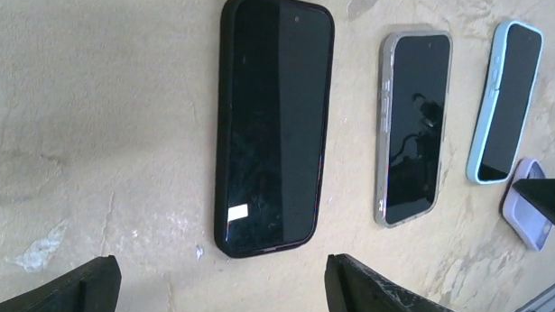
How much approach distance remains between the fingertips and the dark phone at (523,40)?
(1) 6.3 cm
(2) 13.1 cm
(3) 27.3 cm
(3) 27.3 cm
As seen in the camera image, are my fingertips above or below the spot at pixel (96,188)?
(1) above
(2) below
(2) below
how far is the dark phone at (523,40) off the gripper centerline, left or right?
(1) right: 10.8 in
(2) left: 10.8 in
(1) right: 10.8 in
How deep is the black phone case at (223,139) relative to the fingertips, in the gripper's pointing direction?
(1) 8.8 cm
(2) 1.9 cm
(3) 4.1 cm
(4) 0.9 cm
(1) 8.8 cm
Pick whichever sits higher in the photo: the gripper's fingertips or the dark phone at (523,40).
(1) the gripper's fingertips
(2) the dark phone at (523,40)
(2) the dark phone at (523,40)
